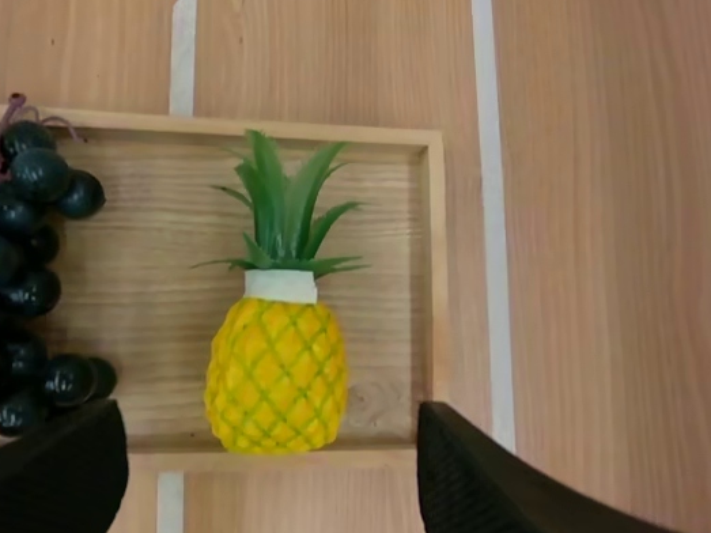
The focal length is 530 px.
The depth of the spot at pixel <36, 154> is 25.5 centimetres.
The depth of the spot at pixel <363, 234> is 35.5 centimetres.
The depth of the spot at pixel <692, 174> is 41.8 centimetres.
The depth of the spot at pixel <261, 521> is 29.7 centimetres.
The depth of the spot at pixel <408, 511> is 31.5 centimetres.
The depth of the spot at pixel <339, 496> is 30.7 centimetres.
